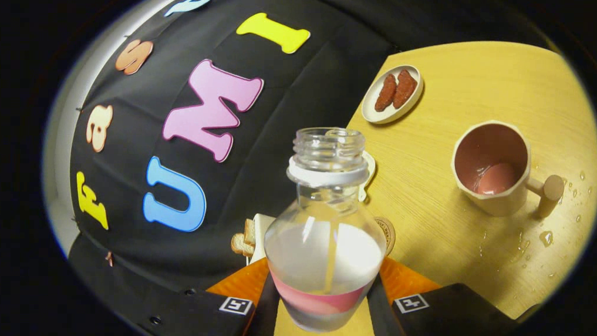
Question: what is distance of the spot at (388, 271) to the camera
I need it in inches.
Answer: 3.7 in.

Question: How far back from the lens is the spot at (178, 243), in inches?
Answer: 27.1 in.

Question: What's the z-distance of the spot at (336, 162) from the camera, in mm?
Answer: 77 mm.

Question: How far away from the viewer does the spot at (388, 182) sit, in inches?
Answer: 14.1 in.

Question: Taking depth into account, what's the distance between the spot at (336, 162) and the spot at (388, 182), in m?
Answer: 0.329 m.

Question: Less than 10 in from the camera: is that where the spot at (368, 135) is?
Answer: No.

